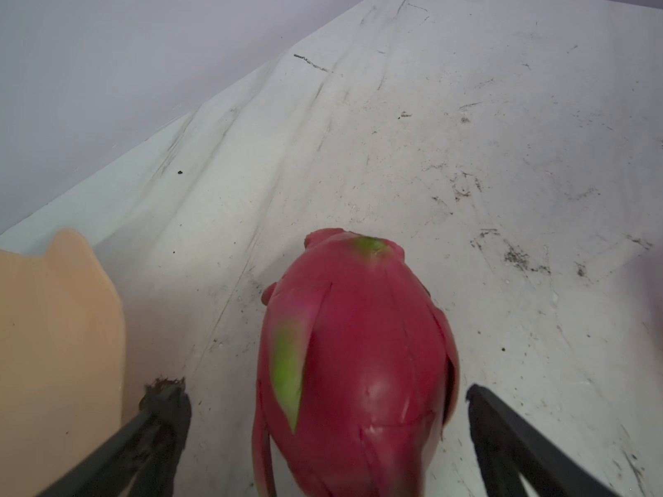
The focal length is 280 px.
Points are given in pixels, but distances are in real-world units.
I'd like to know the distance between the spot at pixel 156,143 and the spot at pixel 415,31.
It's about 34.9cm.
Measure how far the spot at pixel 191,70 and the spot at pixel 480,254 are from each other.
They're about 39.2cm apart.
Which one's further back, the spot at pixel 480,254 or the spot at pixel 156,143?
That would be the spot at pixel 156,143.
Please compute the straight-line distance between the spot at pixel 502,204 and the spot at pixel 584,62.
Roughly 19.6cm.
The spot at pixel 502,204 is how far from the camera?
About 21.3cm.
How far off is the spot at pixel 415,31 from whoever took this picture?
Roughly 35.7cm from the viewpoint.
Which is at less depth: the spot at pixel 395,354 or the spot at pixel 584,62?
The spot at pixel 395,354, I think.
